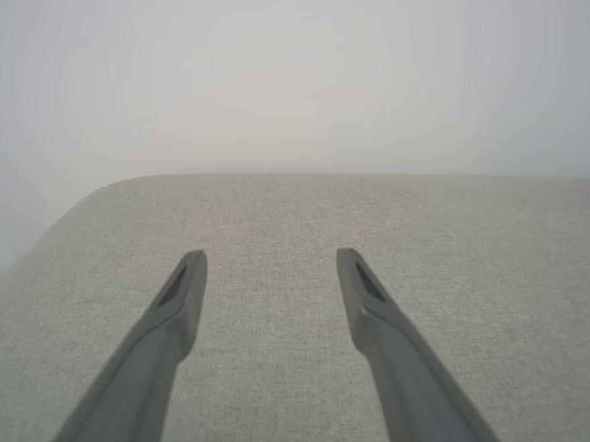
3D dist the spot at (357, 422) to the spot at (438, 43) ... 56.3 cm
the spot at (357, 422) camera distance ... 18.6 cm
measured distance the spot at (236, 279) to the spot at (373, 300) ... 19.4 cm
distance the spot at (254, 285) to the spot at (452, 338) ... 14.1 cm
